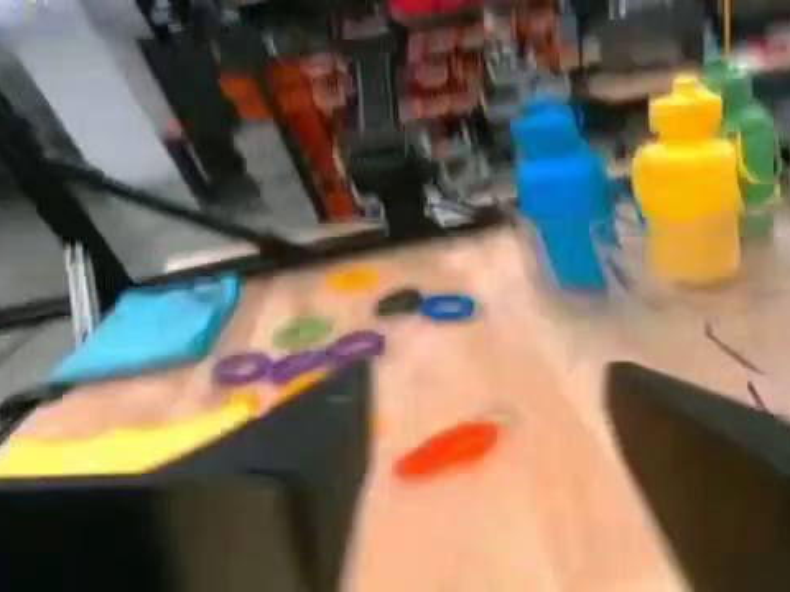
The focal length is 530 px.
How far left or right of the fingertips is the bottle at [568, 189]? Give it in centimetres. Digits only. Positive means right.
11.2
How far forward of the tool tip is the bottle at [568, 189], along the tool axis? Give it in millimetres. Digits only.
392
